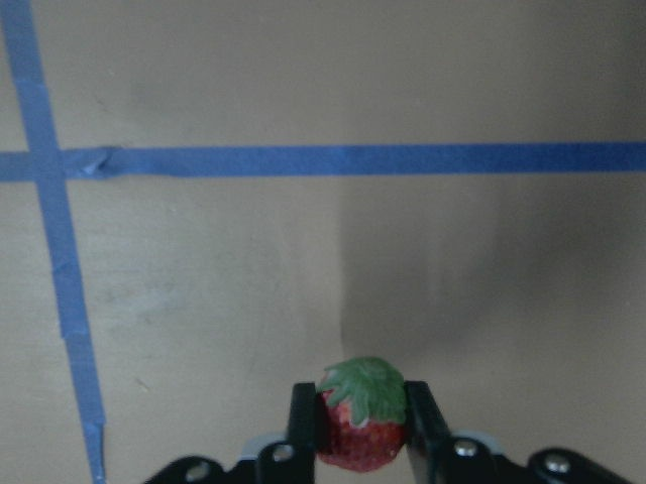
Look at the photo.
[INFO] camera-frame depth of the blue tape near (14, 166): 16 cm
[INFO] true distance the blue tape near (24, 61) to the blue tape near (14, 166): 3 cm
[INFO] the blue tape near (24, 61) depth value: 15 cm
